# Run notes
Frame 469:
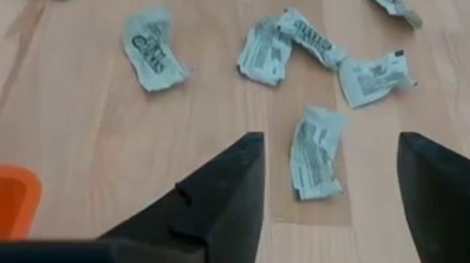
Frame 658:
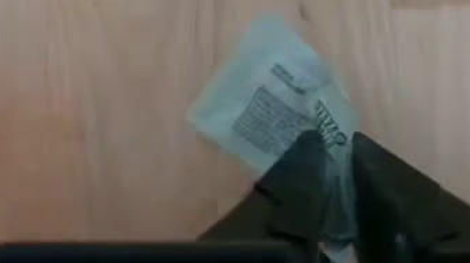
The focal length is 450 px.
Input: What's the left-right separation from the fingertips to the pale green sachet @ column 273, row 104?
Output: 1.4 cm left or so.
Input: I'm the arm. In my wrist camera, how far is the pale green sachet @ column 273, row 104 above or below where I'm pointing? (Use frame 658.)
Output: 0.8 cm up.
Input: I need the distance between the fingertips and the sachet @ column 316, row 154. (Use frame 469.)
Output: Around 15.2 cm, I'd say.
